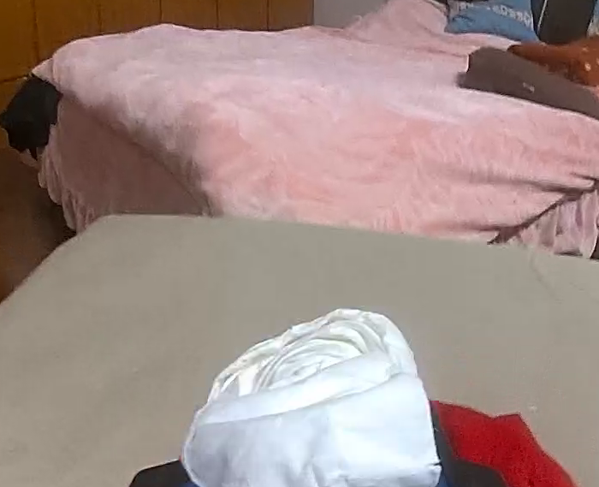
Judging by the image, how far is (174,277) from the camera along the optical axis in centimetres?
38.6

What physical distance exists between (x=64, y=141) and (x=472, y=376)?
134.2 cm

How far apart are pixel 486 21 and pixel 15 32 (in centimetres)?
235.8

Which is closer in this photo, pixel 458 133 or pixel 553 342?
pixel 553 342

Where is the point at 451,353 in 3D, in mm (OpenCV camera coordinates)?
(94, 67, 309)

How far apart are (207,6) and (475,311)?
3138 mm

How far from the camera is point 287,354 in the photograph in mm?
114

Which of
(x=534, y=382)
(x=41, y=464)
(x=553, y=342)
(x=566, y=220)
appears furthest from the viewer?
(x=566, y=220)

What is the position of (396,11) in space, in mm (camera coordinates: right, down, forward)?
(460, -1132, 2345)

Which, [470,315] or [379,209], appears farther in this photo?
[379,209]

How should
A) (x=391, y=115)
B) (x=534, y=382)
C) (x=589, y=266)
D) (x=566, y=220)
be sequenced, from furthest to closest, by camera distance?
(x=566, y=220) > (x=391, y=115) > (x=589, y=266) > (x=534, y=382)

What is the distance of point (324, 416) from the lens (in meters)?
0.09

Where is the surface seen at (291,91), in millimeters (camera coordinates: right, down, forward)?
(-12, -216, 725)

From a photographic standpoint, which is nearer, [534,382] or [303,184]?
[534,382]

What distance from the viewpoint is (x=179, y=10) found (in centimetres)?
290.2

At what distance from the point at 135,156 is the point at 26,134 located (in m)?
0.95

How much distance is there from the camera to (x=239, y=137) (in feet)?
2.02

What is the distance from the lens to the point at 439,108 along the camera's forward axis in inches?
32.09

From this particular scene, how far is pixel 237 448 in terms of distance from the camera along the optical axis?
0.09 metres

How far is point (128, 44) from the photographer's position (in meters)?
1.46

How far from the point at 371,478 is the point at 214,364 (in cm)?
22.9

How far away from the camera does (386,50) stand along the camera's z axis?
1579mm

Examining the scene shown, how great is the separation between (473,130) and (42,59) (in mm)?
2589
